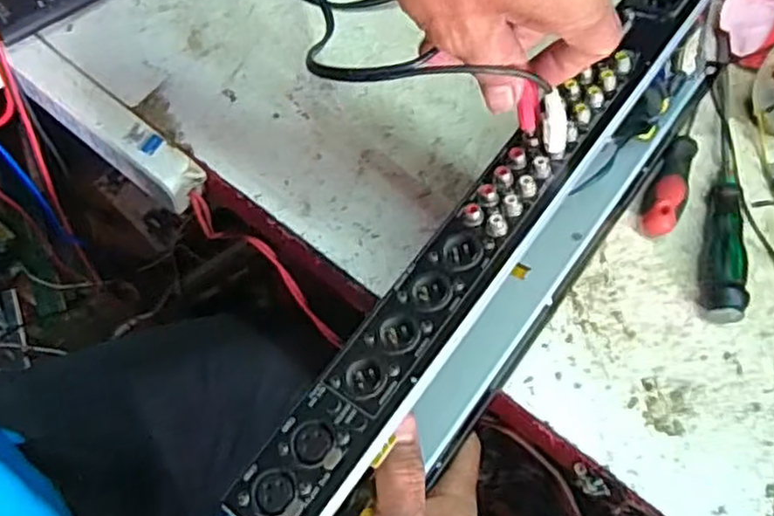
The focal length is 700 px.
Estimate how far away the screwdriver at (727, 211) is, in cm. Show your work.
Opposite edges: (723, 70), (722, 323)
True size across the view ≈ 17.0 cm
Size in the image = √((723 - 722)² + (323 - 70)²) = 253 px
Distance from the camera = focal length · true size / size in the image = 700 · 17.0 / 253 = 47.0 cm
